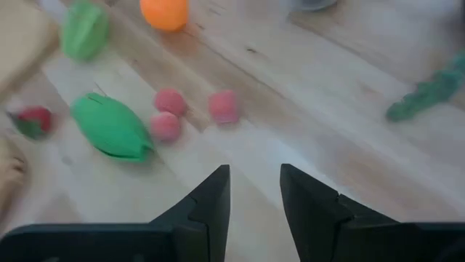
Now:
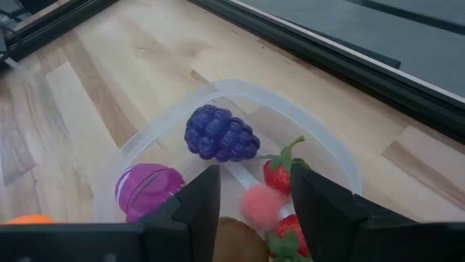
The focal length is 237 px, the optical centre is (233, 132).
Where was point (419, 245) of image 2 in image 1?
on the gripper
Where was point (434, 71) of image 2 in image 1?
out of view
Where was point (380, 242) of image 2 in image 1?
on the gripper
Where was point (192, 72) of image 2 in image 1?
out of view
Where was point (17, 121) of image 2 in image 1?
out of view
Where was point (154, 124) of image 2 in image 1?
out of view
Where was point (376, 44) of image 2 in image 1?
out of view
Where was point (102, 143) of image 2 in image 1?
out of view
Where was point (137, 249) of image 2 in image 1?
on the gripper
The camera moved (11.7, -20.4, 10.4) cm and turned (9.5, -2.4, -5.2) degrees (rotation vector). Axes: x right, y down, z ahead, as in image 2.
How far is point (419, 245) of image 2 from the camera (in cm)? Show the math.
In image 1: it moves with the camera, so can't triangulate
Depth ≈ 4.1 cm
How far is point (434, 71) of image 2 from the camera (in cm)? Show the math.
In image 1: out of view, so can't triangulate
Depth ≈ 121.1 cm
